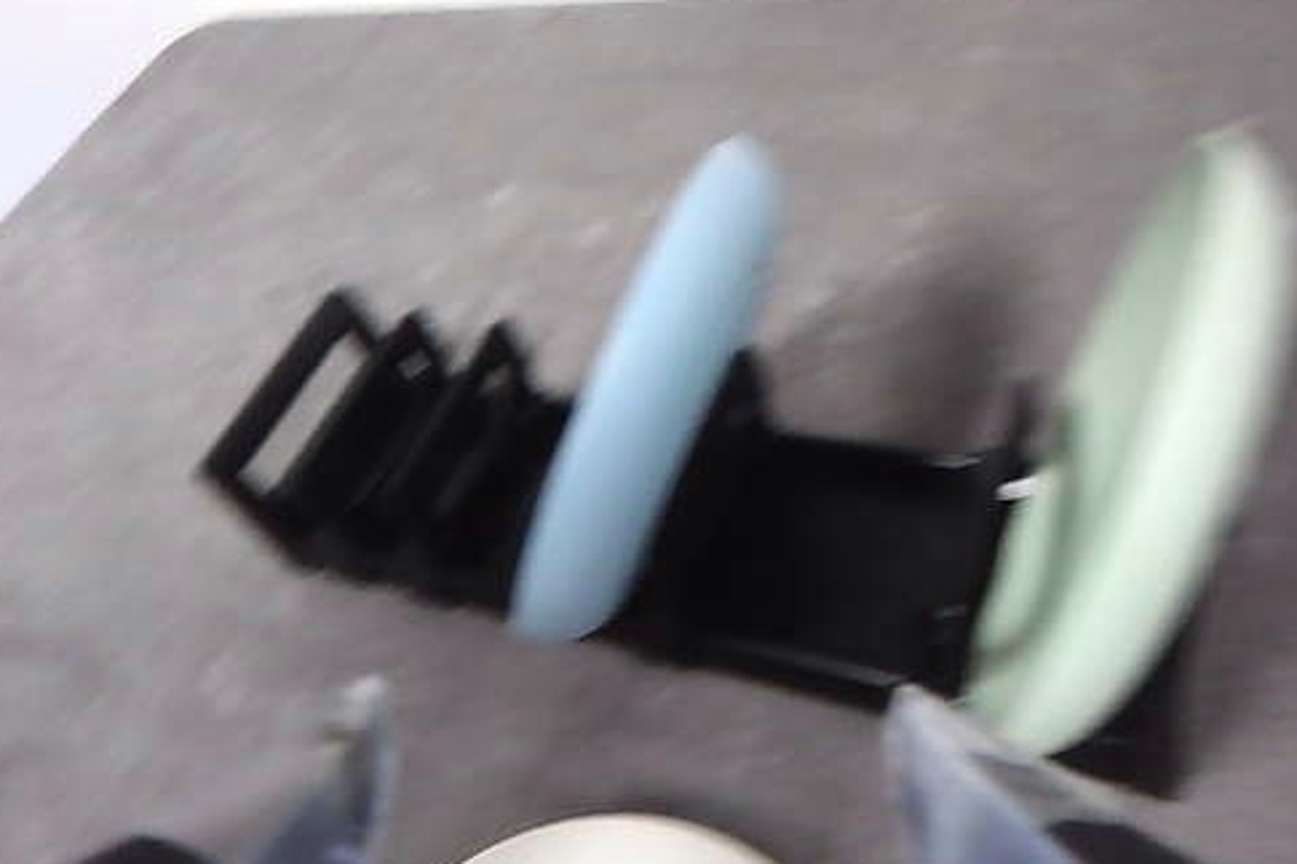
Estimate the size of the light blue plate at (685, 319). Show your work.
Real size ~ 17.7 cm
Edges: (536, 637), (763, 150)
Apparent size = sqrt((763 - 536)**2 + (637 - 150)**2) = 537 px
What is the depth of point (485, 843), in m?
0.47
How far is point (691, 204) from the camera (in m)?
0.36
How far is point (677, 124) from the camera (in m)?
0.71
